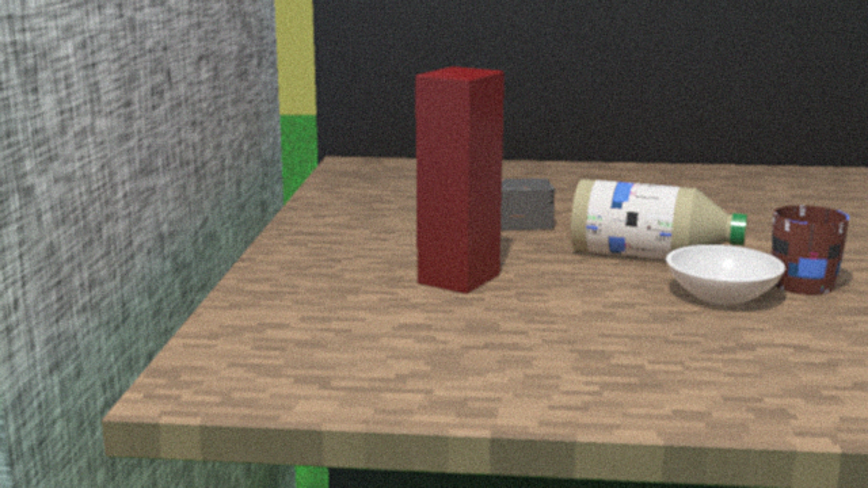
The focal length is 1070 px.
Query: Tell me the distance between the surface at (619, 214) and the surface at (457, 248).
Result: 17.3 centimetres
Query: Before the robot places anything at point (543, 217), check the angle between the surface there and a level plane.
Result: 90°
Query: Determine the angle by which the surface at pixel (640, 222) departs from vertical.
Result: 12°
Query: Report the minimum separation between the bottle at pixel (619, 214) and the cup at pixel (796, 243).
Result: 3.0 centimetres
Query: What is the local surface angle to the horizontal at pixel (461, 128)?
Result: 90°
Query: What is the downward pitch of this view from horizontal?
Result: 17°
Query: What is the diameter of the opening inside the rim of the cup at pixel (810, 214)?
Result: 6.0 centimetres
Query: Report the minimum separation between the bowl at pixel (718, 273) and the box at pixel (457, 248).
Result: 14.9 centimetres
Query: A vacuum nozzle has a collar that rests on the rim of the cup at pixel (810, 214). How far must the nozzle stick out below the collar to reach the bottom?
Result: 6.0 centimetres
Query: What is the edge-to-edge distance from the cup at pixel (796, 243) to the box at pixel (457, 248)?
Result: 24.0 centimetres
